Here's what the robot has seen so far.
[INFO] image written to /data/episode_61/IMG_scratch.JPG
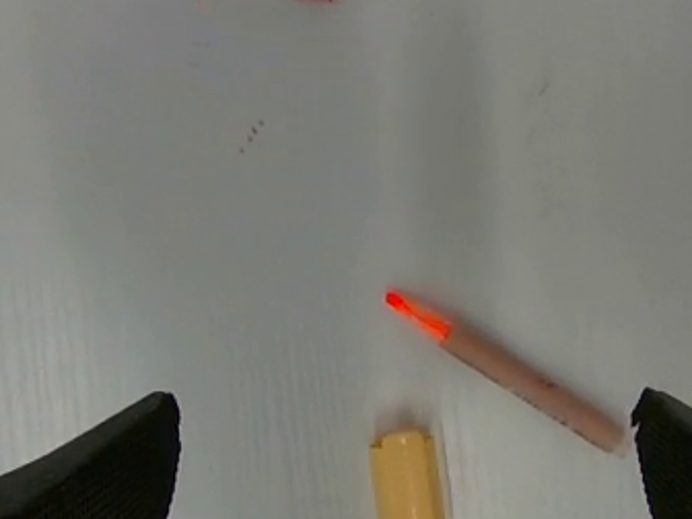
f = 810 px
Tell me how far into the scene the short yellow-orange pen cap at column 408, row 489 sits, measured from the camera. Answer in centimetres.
approximately 27.7cm
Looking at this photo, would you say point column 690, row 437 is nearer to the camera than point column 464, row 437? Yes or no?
yes
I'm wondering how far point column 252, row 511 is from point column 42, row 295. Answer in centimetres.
approximately 10.7cm
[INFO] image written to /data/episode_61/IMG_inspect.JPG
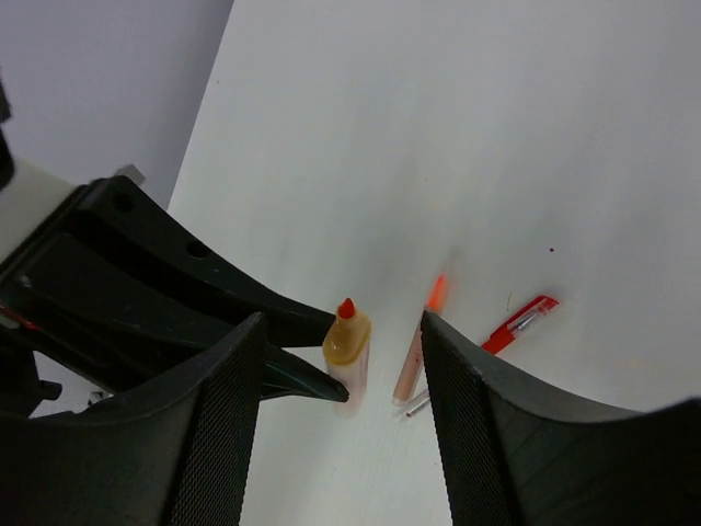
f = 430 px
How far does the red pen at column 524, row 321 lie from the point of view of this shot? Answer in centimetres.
approximately 28.6cm
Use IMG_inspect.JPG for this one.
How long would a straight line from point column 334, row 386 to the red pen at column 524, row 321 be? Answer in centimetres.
approximately 17.0cm
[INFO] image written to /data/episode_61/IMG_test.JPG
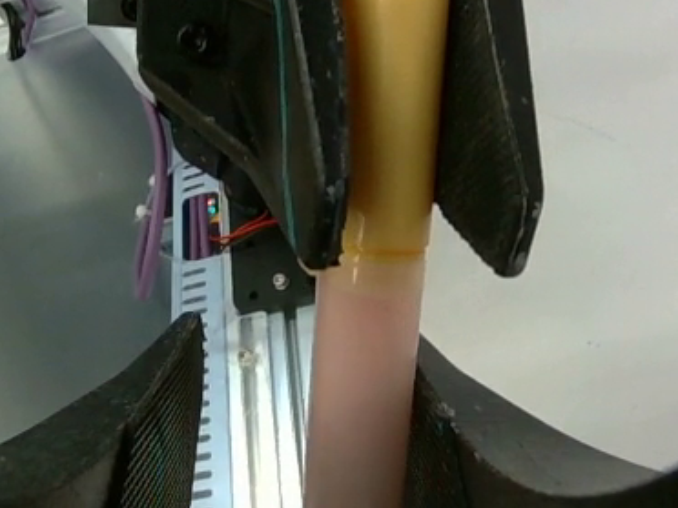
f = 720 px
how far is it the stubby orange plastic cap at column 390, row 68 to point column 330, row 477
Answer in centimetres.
approximately 6.1cm
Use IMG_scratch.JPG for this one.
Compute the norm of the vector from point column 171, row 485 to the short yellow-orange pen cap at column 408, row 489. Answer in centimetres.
approximately 14.6cm
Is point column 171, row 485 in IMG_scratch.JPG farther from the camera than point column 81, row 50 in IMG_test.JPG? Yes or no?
no
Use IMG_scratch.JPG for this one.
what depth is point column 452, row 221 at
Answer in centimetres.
approximately 29.2cm
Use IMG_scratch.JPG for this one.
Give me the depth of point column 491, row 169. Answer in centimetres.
approximately 29.2cm
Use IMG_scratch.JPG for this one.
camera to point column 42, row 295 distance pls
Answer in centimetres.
approximately 29.1cm
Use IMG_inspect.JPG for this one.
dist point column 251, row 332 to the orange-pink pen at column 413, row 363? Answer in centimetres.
approximately 22.4cm
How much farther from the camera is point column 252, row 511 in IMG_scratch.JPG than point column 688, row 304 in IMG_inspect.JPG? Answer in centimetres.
5.6cm
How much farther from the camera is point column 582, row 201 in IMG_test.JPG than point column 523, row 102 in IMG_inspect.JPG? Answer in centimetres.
12.5cm
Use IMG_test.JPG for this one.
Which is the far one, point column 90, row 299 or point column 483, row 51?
point column 90, row 299
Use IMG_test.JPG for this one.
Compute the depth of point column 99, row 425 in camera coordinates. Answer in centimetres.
approximately 8.8cm
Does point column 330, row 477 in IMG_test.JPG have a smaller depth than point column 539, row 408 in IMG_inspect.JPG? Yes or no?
no
